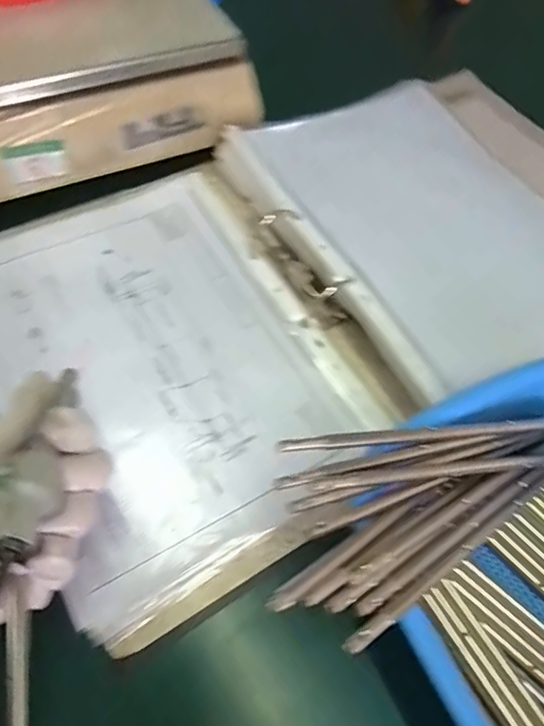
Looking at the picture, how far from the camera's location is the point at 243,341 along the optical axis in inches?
14.97

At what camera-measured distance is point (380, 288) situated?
18.52 inches

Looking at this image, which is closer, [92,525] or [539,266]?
[92,525]

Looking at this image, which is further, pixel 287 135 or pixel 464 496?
pixel 287 135

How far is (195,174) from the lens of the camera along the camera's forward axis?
46.0cm

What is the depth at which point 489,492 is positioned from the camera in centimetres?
29.8

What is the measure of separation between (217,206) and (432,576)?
1.107 ft

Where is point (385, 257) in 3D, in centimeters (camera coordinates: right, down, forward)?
(10.3, -9.6, 46.8)

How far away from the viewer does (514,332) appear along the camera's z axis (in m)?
0.447

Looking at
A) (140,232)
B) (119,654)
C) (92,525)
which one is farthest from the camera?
(140,232)

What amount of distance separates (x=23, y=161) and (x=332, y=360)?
11.45 inches

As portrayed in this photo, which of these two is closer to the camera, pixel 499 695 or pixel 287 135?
pixel 499 695

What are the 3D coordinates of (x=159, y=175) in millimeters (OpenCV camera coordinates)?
(-106, -174, 462)

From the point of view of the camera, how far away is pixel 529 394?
32.5 centimetres

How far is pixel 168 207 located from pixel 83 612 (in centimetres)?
32.6

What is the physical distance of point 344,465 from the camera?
26.1cm

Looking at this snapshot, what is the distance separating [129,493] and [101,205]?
269 millimetres

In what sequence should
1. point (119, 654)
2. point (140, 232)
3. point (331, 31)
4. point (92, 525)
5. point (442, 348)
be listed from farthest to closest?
point (331, 31) > point (442, 348) > point (140, 232) > point (92, 525) > point (119, 654)

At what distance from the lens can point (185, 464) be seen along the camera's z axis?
12.83 inches

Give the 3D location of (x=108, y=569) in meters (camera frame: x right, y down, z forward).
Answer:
(-0.097, 0.122, 0.285)

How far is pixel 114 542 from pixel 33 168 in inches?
11.87

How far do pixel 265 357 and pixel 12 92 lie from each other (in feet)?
0.866

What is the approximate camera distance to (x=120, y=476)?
311 millimetres
